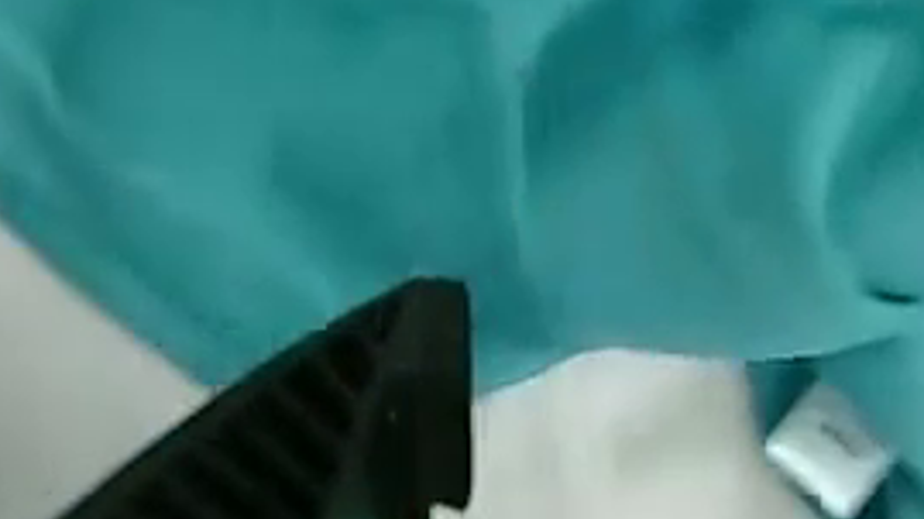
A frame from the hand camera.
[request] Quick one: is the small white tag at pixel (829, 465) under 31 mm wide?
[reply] yes
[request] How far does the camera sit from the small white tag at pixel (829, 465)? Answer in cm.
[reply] 24.1 cm
